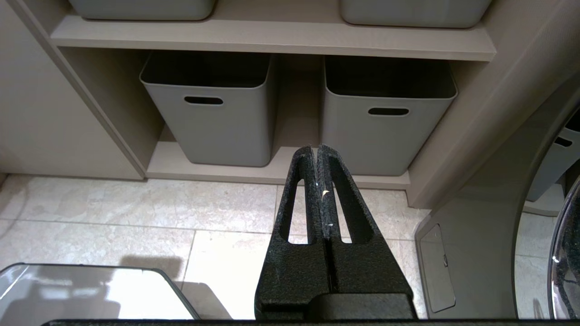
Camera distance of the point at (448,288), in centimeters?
Around 54.2 cm.
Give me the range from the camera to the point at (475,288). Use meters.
Close to 0.459 m.
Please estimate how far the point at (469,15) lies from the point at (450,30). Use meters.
Somewhere around 0.031 m.
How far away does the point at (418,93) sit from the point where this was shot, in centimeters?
68.1 cm from the camera.
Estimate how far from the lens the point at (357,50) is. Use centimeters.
The point at (357,50) sits about 45.0 cm away.
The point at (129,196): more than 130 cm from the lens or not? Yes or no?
No
